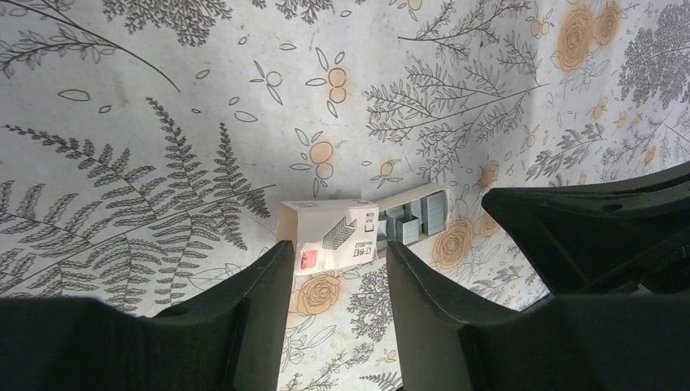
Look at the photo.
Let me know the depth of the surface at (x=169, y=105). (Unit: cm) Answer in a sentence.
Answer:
The distance between the lens and the surface at (x=169, y=105) is 13.7 centimetres.
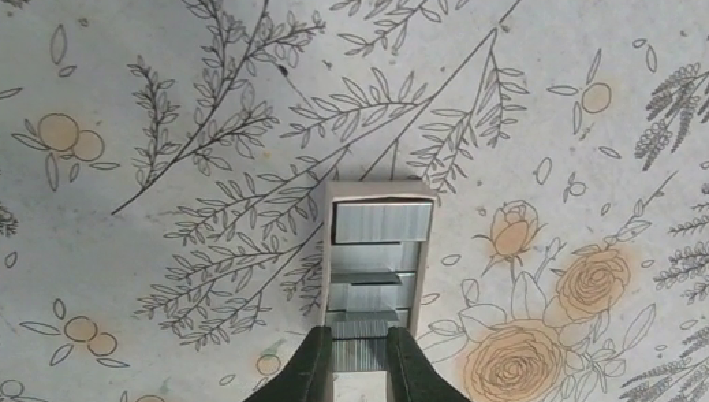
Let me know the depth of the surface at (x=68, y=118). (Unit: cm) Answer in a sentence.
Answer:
The distance between the lens and the surface at (x=68, y=118) is 15.6 centimetres.
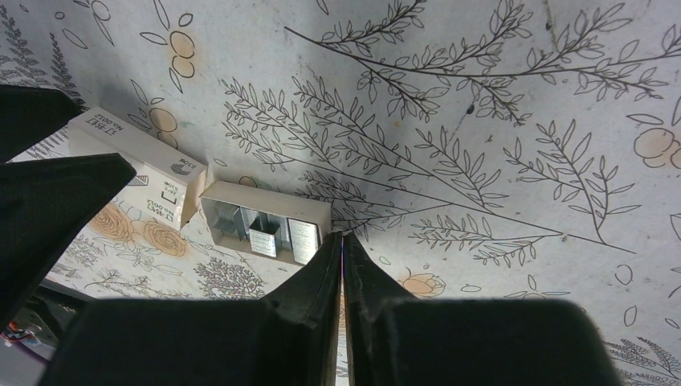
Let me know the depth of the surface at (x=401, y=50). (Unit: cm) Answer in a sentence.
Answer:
The distance between the lens and the surface at (x=401, y=50) is 10.1 centimetres.
